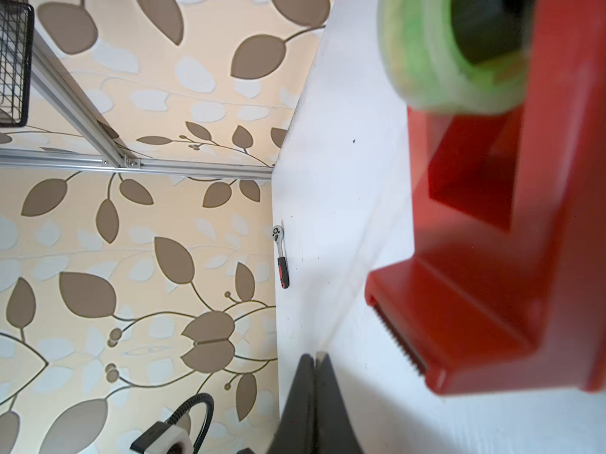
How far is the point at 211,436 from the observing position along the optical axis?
0.701 m

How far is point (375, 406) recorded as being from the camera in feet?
0.732

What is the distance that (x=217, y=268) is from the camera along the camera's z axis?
78.1 cm

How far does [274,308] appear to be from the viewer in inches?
31.65

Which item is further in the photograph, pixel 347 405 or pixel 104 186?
pixel 104 186

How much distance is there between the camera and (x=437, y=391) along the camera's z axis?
0.067 metres

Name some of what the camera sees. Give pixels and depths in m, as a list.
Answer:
- green roll [434, 59]: 0.054 m

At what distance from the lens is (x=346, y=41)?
27.2 cm

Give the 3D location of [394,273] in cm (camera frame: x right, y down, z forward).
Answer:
(3.6, 1.7, 9.7)

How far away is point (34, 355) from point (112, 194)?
1.294ft

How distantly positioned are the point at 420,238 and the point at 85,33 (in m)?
0.525

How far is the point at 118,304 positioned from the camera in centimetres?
69.7

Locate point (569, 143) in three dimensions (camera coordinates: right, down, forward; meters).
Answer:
(0.050, -0.015, 0.044)

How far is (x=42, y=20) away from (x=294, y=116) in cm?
37.3

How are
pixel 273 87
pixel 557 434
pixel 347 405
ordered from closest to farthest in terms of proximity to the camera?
pixel 557 434
pixel 347 405
pixel 273 87

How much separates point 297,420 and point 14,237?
36.59 inches

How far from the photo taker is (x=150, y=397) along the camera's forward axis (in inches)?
26.82

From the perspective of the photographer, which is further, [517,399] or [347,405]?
[347,405]
